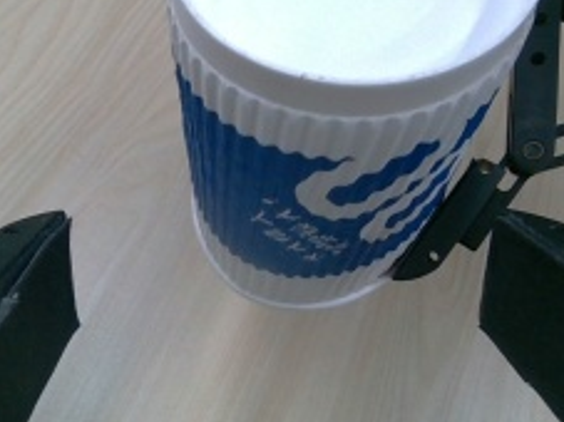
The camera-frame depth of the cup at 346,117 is 81 mm.
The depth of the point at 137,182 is 288 mm.
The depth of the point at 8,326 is 73 mm.
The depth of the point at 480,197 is 151 mm.
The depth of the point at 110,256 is 261 mm.
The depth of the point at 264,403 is 239 mm.
